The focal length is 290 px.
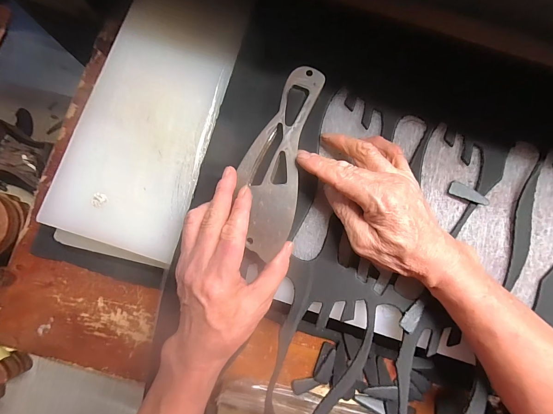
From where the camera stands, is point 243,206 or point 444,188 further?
point 444,188

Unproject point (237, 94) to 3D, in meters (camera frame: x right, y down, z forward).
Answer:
(-0.043, -0.123, 0.316)

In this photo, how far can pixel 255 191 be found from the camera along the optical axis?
0.275 meters

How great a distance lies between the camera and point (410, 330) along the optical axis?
278 mm

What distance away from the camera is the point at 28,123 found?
1.821 feet

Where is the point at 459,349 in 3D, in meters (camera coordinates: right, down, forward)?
(0.181, 0.141, 0.287)

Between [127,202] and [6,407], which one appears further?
[6,407]

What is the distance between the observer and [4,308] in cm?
32.9

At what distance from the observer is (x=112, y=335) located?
33.0 centimetres

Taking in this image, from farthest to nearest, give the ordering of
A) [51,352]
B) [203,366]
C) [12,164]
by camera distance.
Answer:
1. [12,164]
2. [51,352]
3. [203,366]

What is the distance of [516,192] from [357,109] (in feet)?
0.624

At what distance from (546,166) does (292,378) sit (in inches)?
14.40

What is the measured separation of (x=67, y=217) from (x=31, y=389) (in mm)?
424

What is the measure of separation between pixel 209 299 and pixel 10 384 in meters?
0.547

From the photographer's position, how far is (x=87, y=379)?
49.8 centimetres

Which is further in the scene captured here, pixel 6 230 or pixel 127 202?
pixel 6 230

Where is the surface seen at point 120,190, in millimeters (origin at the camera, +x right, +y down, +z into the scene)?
(-161, -17, 301)

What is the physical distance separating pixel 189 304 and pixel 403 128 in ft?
0.914

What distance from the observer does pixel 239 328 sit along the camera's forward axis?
0.246m

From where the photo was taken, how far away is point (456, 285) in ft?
0.800

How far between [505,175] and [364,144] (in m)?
0.169

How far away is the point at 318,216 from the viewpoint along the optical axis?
0.302m

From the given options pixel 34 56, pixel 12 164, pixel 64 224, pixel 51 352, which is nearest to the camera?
pixel 64 224
